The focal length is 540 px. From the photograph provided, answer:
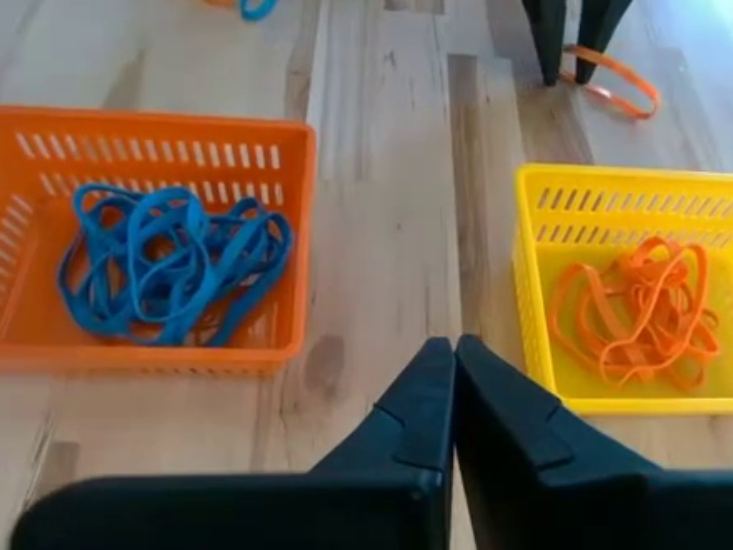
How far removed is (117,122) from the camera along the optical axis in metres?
0.244

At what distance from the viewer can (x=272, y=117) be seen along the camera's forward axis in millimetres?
323

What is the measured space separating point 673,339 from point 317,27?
0.951 ft

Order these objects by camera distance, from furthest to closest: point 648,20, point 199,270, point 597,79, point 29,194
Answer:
point 648,20, point 597,79, point 29,194, point 199,270

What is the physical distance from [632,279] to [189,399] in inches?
8.68

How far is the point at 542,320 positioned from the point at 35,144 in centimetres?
23.6

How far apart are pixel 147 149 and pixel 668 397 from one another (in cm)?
27.0

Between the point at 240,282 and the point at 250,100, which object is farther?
the point at 250,100

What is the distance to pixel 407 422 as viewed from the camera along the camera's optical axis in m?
0.068

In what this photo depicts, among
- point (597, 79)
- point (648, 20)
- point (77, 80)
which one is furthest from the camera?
point (648, 20)

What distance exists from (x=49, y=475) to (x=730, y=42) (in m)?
0.502

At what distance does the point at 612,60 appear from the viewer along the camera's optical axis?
13.36 inches

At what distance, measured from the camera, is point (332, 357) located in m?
0.255

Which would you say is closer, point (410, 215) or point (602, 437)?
point (602, 437)

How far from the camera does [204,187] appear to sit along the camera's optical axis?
274 mm

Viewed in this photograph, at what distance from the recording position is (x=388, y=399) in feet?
0.245

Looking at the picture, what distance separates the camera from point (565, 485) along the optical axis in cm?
5.3

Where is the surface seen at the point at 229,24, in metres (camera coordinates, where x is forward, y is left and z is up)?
(0.359, 0.090, 0.165)

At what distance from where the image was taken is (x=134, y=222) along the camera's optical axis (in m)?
0.242

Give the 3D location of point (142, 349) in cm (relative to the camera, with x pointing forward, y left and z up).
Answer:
(19.4, 7.7, -2.6)

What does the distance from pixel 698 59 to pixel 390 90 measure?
0.762ft

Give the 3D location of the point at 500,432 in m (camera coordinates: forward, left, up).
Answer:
(0.069, -0.017, -0.020)

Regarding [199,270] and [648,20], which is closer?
[199,270]
